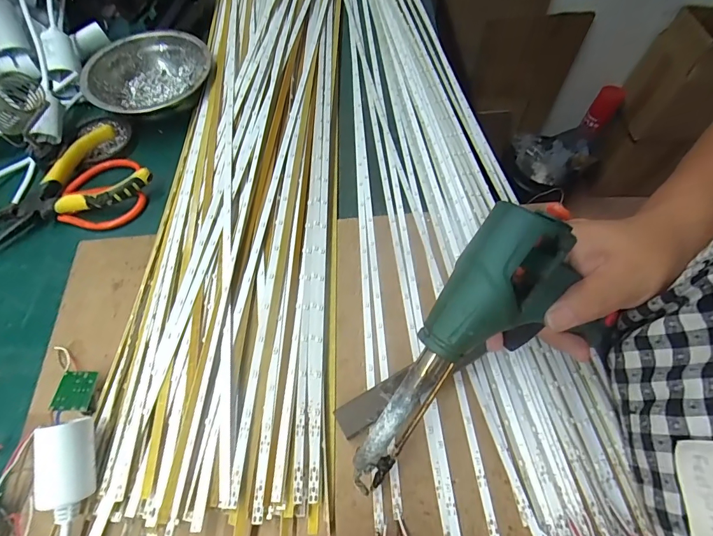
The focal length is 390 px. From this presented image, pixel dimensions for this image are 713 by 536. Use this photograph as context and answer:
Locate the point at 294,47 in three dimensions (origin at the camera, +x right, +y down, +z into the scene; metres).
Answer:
(-0.066, -0.235, 0.414)

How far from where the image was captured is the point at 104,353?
29.7cm

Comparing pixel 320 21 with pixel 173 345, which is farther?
pixel 320 21

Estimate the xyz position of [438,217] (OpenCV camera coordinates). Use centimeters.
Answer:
(7.4, -4.5, 34.8)

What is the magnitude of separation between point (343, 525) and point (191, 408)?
0.119 m

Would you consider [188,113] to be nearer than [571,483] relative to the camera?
No

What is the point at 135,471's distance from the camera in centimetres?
23.1

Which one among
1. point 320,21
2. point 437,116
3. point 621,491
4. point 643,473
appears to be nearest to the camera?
point 643,473

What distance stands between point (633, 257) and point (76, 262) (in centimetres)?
41.2

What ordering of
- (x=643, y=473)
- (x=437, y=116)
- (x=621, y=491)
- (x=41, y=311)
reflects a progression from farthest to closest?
(x=437, y=116) → (x=41, y=311) → (x=621, y=491) → (x=643, y=473)

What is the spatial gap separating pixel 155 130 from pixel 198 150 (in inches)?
3.30

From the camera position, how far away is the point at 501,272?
188 millimetres

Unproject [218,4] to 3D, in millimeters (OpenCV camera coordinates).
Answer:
(-173, -331, 488)

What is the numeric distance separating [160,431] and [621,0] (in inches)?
40.92

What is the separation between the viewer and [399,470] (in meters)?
0.255

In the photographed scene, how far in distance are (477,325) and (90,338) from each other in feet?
0.951

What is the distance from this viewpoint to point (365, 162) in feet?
1.241

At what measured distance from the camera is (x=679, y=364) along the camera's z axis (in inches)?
7.87

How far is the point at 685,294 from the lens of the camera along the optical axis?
19.9cm

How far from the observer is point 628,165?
0.985 m

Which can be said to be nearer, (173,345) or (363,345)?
(173,345)

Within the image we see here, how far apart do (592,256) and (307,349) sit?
19.3 centimetres

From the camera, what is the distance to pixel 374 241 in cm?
33.8
